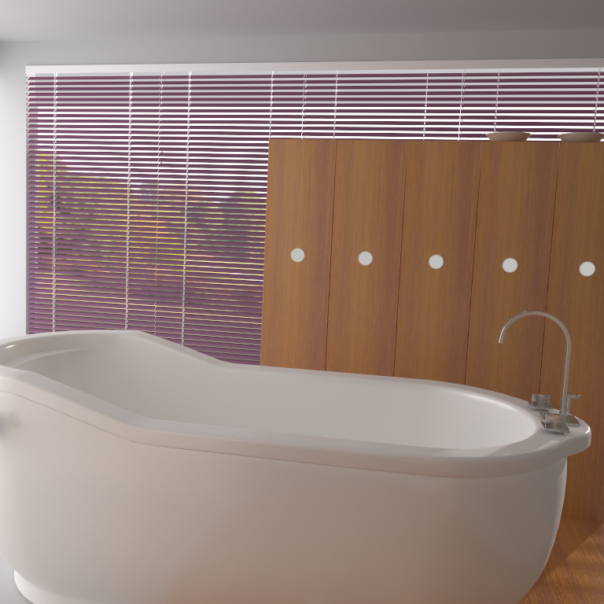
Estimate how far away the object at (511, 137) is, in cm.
279.4
